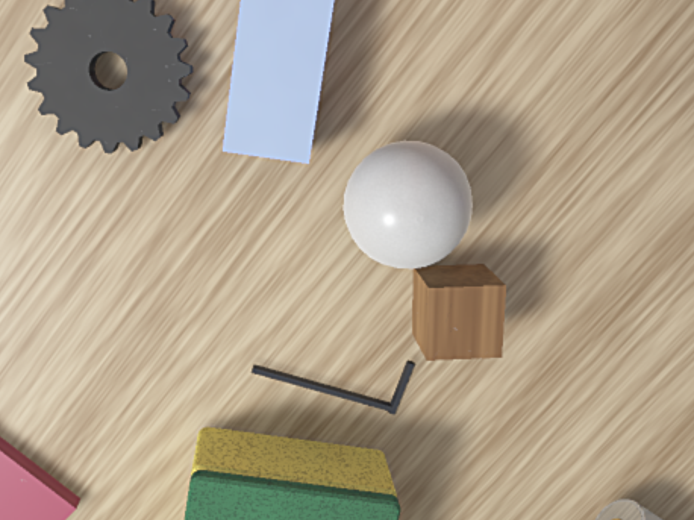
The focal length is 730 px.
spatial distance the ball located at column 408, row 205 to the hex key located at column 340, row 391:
8.5 cm.
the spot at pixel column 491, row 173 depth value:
25.4 cm.
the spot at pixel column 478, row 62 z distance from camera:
24.3 cm.
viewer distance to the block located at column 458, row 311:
23.9 cm.
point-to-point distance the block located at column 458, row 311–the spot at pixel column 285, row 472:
8.0 cm.
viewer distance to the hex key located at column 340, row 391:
26.6 cm.
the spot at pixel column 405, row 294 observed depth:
26.2 cm.
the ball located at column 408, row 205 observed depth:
21.3 cm.
